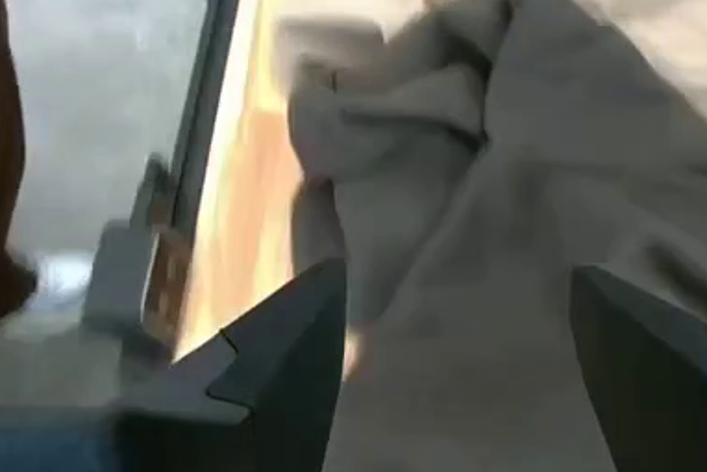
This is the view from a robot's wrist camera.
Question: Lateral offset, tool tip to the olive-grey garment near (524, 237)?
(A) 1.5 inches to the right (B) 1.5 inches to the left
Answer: A

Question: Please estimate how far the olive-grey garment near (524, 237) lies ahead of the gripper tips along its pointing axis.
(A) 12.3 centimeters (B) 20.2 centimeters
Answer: A

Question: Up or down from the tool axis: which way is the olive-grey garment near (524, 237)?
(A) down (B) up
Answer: A

